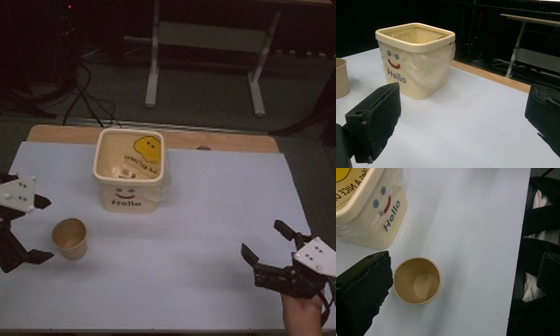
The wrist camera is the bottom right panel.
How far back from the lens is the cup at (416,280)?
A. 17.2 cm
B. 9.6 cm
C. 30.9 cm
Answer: C
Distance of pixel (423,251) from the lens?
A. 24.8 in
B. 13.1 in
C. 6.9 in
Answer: B
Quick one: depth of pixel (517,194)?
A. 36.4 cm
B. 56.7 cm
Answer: A
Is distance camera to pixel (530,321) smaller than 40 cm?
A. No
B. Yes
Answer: B
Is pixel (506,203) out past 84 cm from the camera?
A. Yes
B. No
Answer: B
